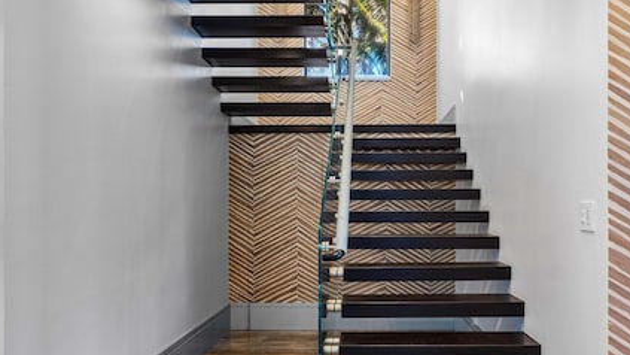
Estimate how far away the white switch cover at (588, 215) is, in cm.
261.9
